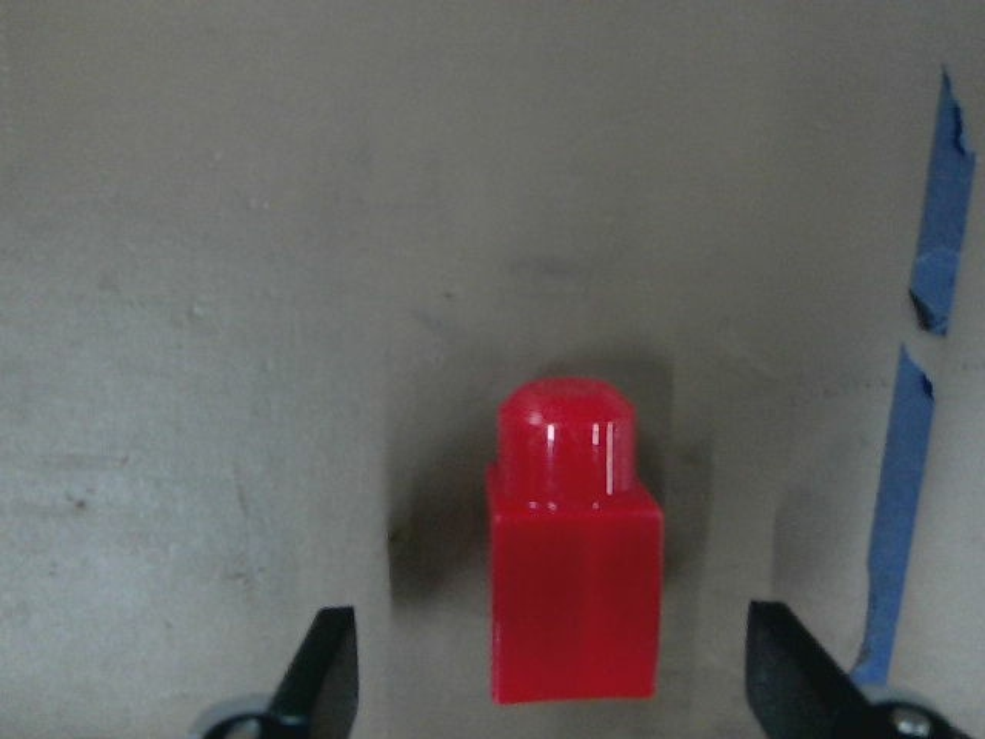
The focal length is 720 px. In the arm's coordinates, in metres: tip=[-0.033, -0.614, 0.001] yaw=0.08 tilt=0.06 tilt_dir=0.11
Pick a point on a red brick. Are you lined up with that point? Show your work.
Red brick: at (576, 564)
Spot straight below the gripper: (548, 627)
Gap right in the image ~ 0.001 m
Gap up in the image ~ 0.026 m
Image right, in the arm's axes = (cos(yaw), sin(yaw)) = (cos(0.08), sin(0.08)) = (0.997, 0.080)
Image up, in the arm's axes = (-sin(yaw), cos(yaw)) = (-0.080, 0.997)
Move = gap right * image right + gap up * image up = 0.001 * (0.997, 0.080) + 0.026 * (-0.080, 0.997) = (-0.001, 0.026) m
Target = tip + move = (-0.033, -0.614) + (-0.001, 0.026) = (-0.034, -0.588) m
Distance to move = sqrt((-0.001)**2 + 0.026**2) = 0.026 m
Lined up (within 0.02 m)? 0.026 >= 0.02, so no
